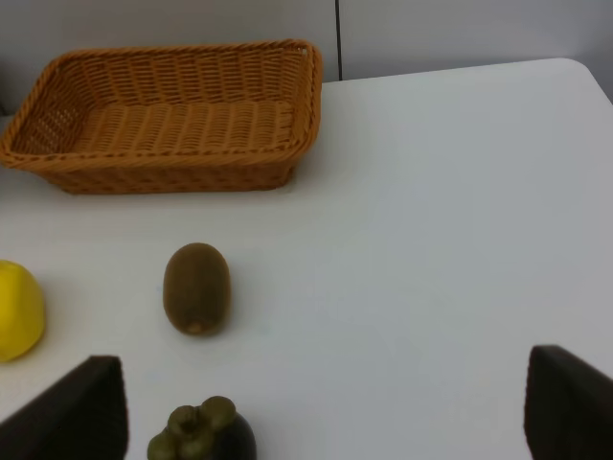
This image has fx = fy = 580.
<question>What's the distance from my viewpoint to point (602, 56)? A rough figure will do. Answer in a sentence.</question>
<answer>That's 67 centimeters.</answer>
<question>Which one is less deep in the scene, point (89, 444) or point (413, 362)? Tell me briefly.</question>
<answer>Closer: point (89, 444)</answer>
<question>Is point (56, 319) nearer than 86 centimeters to the camera or not? Reply YES or NO.</question>
<answer>YES.</answer>
<question>At what distance from the camera does point (191, 239) appear? A rough figure will do. Tell me briefly.</question>
<answer>Close to 51 centimeters.</answer>
<question>Along the viewing direction, how far away is point (22, 211)? A rough figure will do. Tell me briefly.</question>
<answer>Roughly 55 centimeters from the viewpoint.</answer>
<question>At what distance from the camera does point (257, 48) appear? A rough figure will do. Tell me briefly.</question>
<answer>61 centimeters or so.</answer>
<question>Could you tell me how far apart point (413, 362) and point (602, 56) really are? A rough figure will do. Answer in a sentence.</question>
<answer>It's about 47 centimeters.</answer>
<question>What's the straight distance from point (22, 211) over to point (191, 239)? A rough figure will do. Tell me briefly.</question>
<answer>approx 17 centimeters</answer>
